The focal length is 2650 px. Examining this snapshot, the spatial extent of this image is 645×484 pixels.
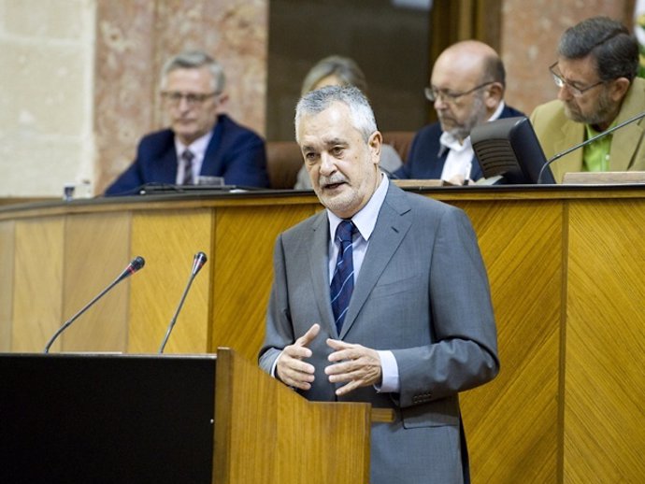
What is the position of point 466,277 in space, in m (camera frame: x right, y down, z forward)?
(0.39, 0.09, 7.09)

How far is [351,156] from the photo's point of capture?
24.3 ft

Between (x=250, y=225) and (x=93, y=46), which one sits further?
(x=93, y=46)

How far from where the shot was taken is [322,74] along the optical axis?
12906 mm

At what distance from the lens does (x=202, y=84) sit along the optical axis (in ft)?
45.3

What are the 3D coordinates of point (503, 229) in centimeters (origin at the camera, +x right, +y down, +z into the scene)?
(61, -4, 893)

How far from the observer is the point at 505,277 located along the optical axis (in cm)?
887

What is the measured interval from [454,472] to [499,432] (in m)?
1.75

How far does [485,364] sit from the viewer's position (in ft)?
23.0

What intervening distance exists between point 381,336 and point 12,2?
9137mm

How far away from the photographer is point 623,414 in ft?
27.5

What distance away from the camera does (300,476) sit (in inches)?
257

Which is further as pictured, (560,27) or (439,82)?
(560,27)

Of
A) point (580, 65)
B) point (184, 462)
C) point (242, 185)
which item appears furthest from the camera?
point (242, 185)

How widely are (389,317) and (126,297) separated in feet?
13.2

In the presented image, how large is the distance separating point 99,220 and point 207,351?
1.42 meters

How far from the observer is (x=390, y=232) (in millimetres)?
7316

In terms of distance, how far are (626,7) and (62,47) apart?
3396 mm

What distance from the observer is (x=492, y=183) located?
9.52 meters

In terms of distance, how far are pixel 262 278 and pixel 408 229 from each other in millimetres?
2818

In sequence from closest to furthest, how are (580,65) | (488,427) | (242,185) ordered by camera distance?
1. (488,427)
2. (580,65)
3. (242,185)

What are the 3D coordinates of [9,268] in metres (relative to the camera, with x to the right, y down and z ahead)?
(-1.50, 0.13, 12.68)

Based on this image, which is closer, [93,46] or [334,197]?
[334,197]
